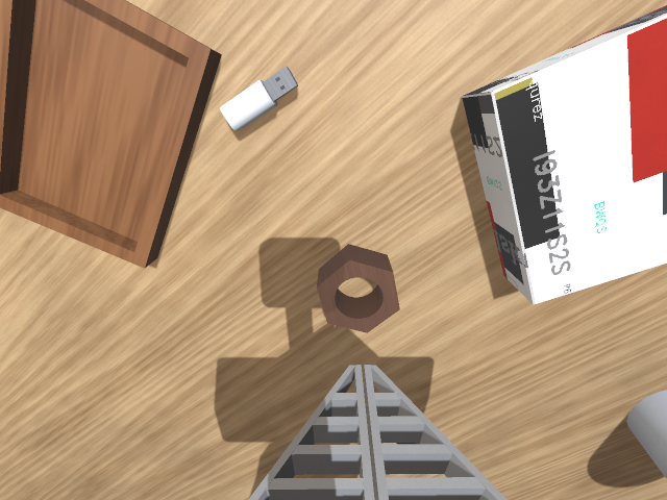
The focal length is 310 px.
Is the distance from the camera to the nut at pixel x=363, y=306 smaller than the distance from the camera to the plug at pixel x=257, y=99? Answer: No
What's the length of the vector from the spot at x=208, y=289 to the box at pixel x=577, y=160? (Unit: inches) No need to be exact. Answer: 7 in
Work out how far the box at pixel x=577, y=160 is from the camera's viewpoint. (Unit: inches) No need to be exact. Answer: 5 in
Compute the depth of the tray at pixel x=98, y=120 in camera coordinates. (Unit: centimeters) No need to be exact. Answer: 14 cm
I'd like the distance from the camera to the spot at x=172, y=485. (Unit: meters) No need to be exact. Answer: 0.26 m
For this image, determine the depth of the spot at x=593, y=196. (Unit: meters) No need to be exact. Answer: 0.12 m
